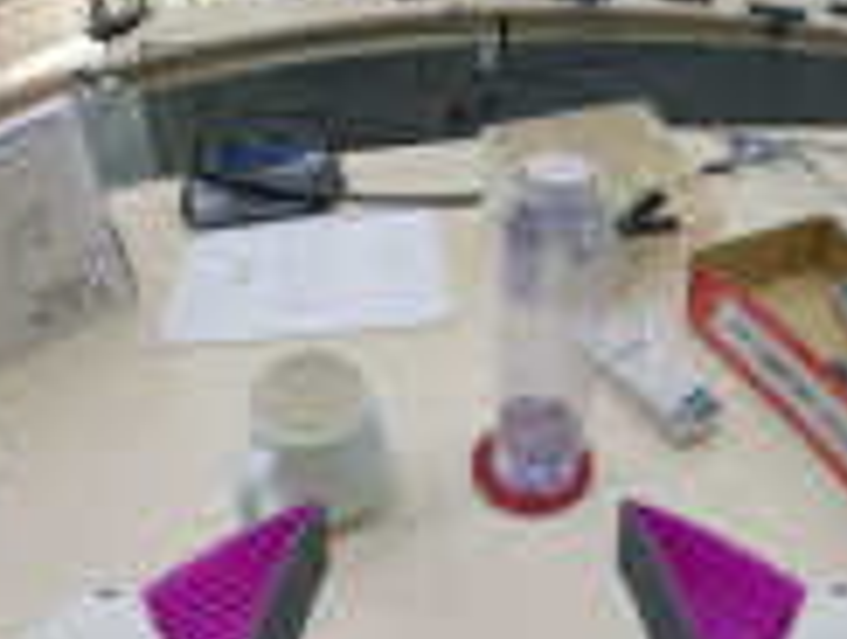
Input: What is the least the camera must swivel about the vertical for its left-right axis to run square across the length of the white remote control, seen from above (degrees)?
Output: 30
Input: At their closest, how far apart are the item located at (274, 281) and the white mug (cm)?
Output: 14.3
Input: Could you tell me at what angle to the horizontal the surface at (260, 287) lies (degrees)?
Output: 0
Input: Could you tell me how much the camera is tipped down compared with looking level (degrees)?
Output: 41
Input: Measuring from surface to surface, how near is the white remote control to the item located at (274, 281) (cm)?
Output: 14.7
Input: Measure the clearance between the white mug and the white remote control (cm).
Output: 19.7
